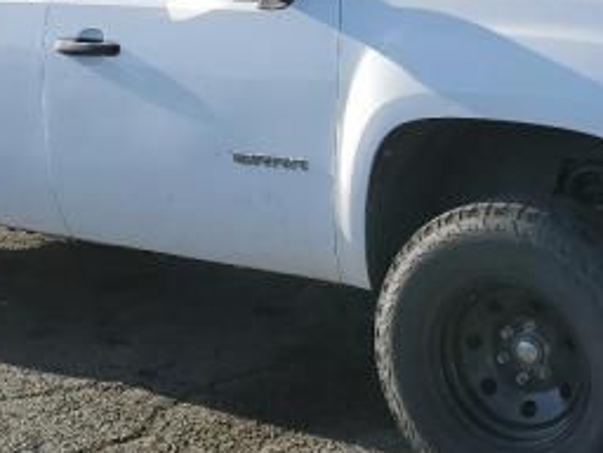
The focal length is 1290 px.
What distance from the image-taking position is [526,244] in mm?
3451

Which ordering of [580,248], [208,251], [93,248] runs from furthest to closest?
[93,248]
[208,251]
[580,248]

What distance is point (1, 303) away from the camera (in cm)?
611

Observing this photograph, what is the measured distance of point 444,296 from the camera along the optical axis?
12.0 feet

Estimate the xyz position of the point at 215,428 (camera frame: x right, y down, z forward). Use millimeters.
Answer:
(-289, 684, 4450)

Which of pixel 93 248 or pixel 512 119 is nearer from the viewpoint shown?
pixel 512 119

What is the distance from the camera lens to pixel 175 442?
4.33m

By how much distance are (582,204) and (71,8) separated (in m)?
1.95

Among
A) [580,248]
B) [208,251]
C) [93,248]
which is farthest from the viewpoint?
[93,248]

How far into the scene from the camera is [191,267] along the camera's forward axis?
21.6 ft

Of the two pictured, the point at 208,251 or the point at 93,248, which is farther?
the point at 93,248

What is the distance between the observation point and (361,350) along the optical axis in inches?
206

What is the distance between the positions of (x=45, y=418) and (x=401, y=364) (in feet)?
4.74

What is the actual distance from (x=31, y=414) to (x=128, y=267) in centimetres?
203

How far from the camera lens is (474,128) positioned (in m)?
3.71

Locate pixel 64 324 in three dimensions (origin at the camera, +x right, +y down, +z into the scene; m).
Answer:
(-1.02, 0.42, 5.71)

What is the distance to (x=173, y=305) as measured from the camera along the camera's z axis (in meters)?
5.93

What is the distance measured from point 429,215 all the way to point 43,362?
191 cm

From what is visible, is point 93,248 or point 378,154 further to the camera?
point 93,248

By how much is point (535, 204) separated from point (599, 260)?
0.27m

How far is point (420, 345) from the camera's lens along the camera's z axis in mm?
3737

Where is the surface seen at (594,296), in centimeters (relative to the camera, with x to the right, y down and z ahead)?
(77, 18, 336)

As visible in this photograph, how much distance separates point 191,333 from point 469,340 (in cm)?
199
